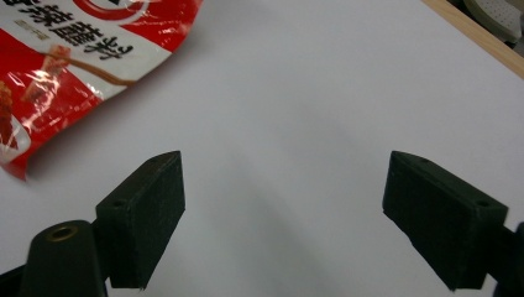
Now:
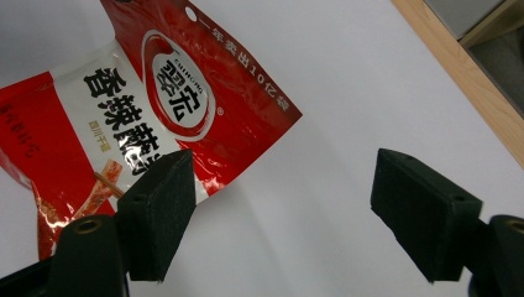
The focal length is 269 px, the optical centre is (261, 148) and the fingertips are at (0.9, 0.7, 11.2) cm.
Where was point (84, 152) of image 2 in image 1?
[21, 42]
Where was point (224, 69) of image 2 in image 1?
out of view
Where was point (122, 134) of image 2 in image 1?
[59, 29]
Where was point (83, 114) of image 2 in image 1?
[4, 16]
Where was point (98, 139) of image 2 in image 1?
[31, 31]
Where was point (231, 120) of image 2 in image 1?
out of view
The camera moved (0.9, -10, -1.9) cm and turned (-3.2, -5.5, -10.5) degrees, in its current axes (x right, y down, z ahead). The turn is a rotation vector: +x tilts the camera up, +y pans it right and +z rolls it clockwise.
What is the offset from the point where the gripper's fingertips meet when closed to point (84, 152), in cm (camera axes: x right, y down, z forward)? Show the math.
Match in image 1: (21, 42)
Lens distortion: small
Corrected for the turn = (21, 42) rotated by (3.2, 5.5, 10.5) degrees = (81, -5)
Shift in y = -5 − 152 = -157 px
Pixels from centre = -5 − 148 = -153 px
Depth = (focal length × move down − pixels from centre × move ahead) / shift = (269 × (-10) − (-153) × (-1.9)) / (-157) = (-2690 − 290.7) / (-157) = -2980.7 / (-157) = 19.0 cm
Right of the camera = (x − centre x) × depth / focal length = (84 − 261) × 19.0 / 269 = -12.5 cm
Down from the camera = (y − centre y) × depth / focal length = (152 − 148) × 19.0 / 269 = 0.3 cm
From the fingertips = (right, down, depth) − fingertips = (-12.5, 0.3, 19.0) − (0.9, 0.7, 11.2) = (-13.4, -0.4, 7.8) cm
Is that point where the fingertips would close? no
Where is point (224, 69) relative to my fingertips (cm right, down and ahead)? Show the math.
Match in image 1: out of view, so can't triangulate
Depth by eye ≈ 15.7 cm
Right of the camera = (x − centre x) × depth / focal length = (224 − 261) × 15.7 / 269 = -2.2 cm
Down from the camera = (y − centre y) × depth / focal length = (69 − 148) × 15.7 / 269 = -4.6 cm
From the fingertips = (right, down, depth) − fingertips = (-2.2, -4.6, 15.7) − (0.9, 0.7, 11.2) = (-3.1, -5.3, 4.5) cm
Is that point where the fingertips would close? no
